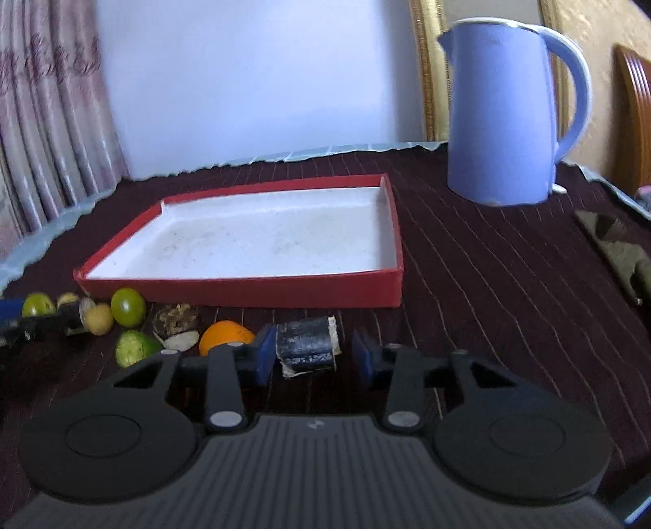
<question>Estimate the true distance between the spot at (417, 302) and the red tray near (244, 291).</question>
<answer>120 millimetres</answer>
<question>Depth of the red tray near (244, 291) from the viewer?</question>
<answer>206 millimetres</answer>
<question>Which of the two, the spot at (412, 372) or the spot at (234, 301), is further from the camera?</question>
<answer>The spot at (234, 301)</answer>
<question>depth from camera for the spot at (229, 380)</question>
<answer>72 millimetres</answer>
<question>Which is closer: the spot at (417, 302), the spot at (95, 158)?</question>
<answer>The spot at (417, 302)</answer>
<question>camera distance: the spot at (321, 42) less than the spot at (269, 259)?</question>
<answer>No</answer>
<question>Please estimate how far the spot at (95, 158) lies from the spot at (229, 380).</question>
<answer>1367 millimetres</answer>
